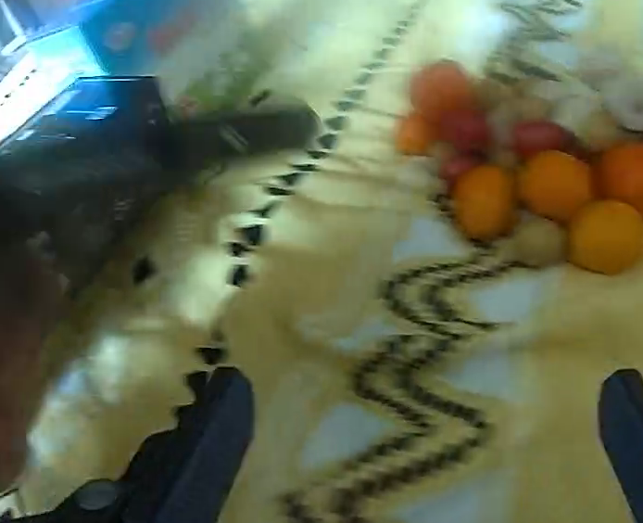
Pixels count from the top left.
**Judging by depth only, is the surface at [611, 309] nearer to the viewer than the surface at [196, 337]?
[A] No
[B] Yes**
B

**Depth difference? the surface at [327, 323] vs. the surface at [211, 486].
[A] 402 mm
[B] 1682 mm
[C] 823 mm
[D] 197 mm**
D

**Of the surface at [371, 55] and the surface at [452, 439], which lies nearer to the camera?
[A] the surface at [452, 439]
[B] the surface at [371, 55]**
A

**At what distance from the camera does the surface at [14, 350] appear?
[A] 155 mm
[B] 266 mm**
A

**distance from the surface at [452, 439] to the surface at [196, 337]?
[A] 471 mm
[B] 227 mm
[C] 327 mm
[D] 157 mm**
D

